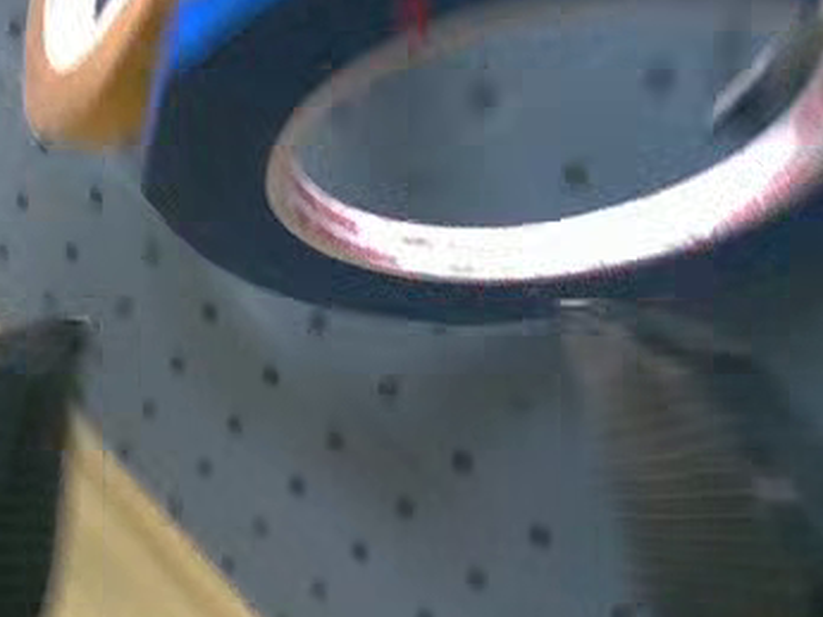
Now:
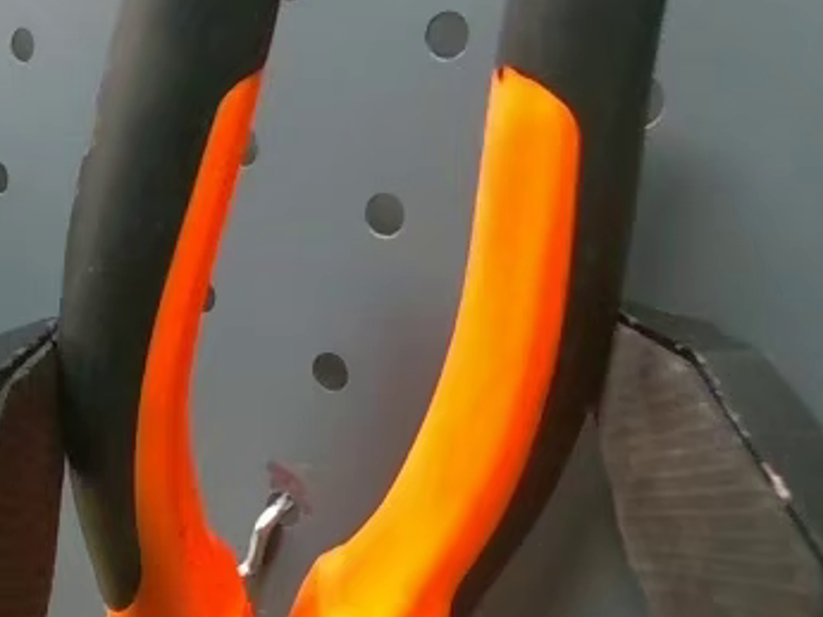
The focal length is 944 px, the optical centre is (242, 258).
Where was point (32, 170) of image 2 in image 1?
out of view
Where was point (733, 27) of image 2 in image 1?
out of view
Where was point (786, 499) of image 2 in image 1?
on the gripper
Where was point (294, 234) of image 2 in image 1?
out of view
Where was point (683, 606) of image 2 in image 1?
on the gripper
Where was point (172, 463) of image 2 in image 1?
out of view
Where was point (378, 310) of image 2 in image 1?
out of view
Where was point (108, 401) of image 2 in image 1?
out of view
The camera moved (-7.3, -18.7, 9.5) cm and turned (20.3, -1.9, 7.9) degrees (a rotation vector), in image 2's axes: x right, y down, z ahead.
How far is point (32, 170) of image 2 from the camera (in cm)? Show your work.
Same point in image 1: out of view, so can't triangulate
Depth ≈ 15.7 cm
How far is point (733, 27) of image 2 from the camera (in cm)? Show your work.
Same point in image 1: out of view, so can't triangulate
Depth ≈ 9.7 cm
